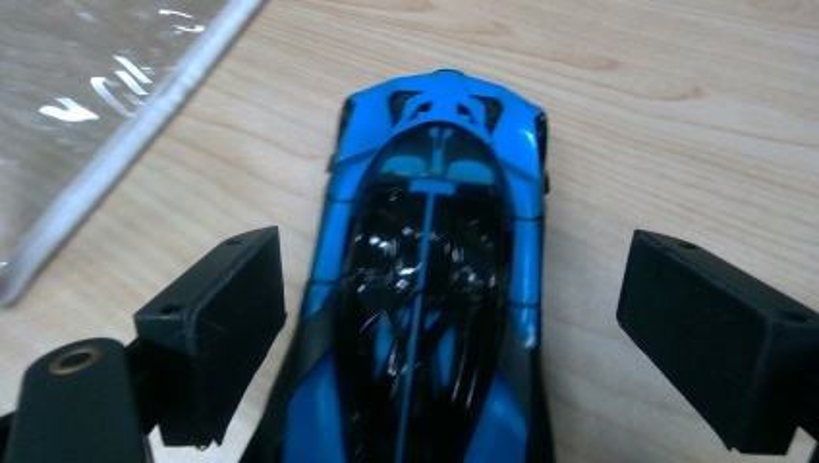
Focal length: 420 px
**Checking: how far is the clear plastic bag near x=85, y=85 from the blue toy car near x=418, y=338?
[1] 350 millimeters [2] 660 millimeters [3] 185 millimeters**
[3]

